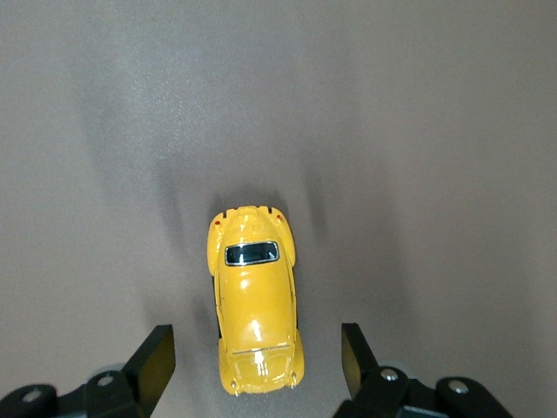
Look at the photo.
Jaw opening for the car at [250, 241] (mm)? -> 42
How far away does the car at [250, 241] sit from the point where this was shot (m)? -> 0.176
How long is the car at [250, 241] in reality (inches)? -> 4.1
